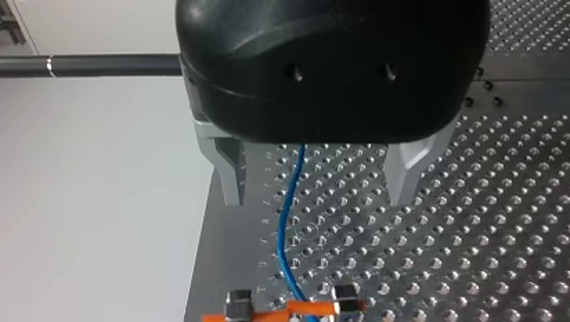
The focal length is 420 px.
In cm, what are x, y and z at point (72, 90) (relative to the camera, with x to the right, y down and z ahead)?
(-27.0, -9.0, 54.1)

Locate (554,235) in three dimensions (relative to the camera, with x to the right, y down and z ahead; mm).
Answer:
(203, 56, 315)

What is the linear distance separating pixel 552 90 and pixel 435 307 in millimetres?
315

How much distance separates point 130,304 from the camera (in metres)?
0.301

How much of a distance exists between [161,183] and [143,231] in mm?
61

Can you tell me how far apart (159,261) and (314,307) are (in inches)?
10.01

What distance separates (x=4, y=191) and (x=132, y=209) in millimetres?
131

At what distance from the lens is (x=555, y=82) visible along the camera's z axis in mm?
469

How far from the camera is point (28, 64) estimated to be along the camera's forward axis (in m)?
0.580

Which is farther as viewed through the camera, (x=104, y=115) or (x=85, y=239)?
(x=104, y=115)

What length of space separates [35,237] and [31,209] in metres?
0.038

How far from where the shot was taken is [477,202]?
0.341 m

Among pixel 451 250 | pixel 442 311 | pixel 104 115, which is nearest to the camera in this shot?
pixel 442 311

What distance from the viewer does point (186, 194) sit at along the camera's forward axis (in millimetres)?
389

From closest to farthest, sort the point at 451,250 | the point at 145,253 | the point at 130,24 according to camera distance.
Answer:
the point at 451,250 → the point at 145,253 → the point at 130,24

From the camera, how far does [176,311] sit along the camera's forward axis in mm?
295

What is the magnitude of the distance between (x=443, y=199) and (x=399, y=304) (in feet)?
0.352

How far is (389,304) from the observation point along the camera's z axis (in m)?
0.276

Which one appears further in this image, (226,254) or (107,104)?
(107,104)

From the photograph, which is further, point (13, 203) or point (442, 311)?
point (13, 203)

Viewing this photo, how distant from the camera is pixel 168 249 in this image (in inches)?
13.36

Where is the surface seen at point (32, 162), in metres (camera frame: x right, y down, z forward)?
(-0.258, 0.002, 0.433)

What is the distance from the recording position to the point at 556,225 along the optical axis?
12.67 inches
